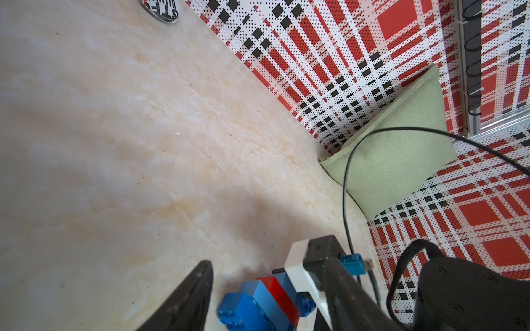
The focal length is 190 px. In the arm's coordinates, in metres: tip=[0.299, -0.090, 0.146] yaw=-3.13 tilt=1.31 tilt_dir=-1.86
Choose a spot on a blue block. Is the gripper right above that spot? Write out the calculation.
Blue block: at (240, 315)
Going straight down, the gripper lands at: (153, 297)
Error right in the image ≈ 0.076 m
Error up in the image ≈ -0.011 m
Image right, in the arm's axes = (cos(yaw), sin(yaw)) = (cos(-3.13), sin(-3.13)) = (-1.000, -0.012)
Image up, in the arm's axes = (-sin(yaw), cos(yaw)) = (0.012, -1.000)
Move = error right * image right + error up * image up = 0.076 * (-1.000, -0.012) + (-0.011) * (0.012, -1.000) = (-0.076, 0.010) m
Goal = tip + move = (0.299, -0.090) + (-0.076, 0.010) = (0.223, -0.080) m
Length of the move = sqrt((-0.076)^2 + 0.010^2) = 0.077 m
Lined up (within 0.02 m)? 0.077 >= 0.02, so no
